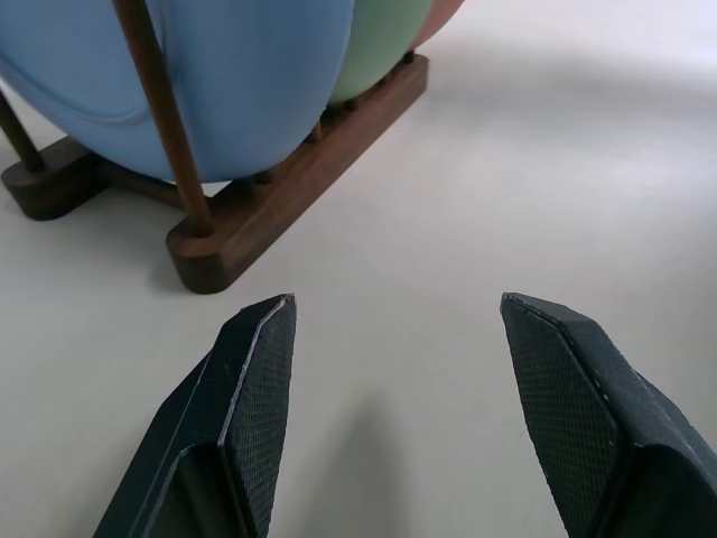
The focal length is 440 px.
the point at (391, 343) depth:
153 mm
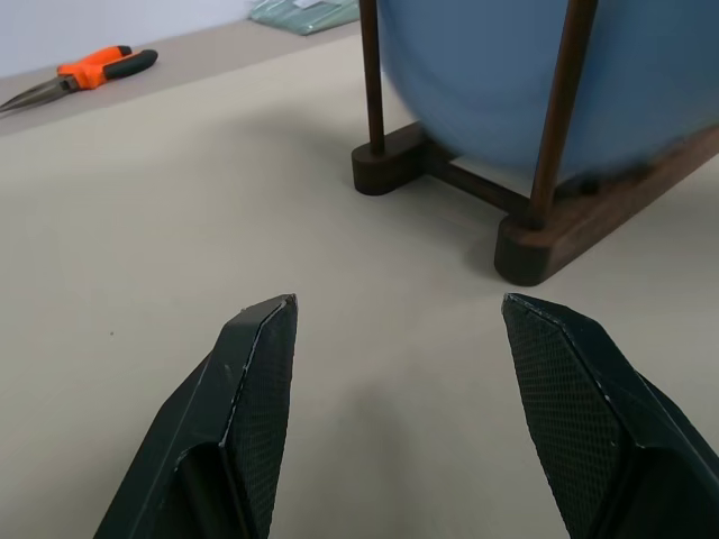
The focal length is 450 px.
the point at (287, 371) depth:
92 mm
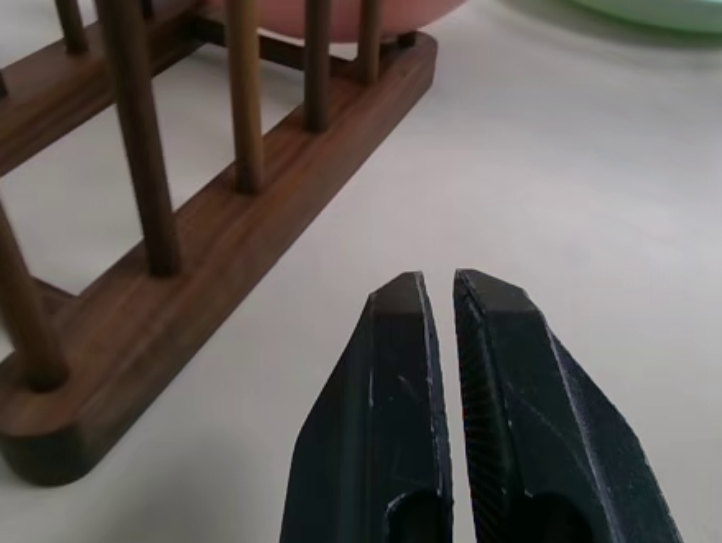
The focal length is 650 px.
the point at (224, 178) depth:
198 mm
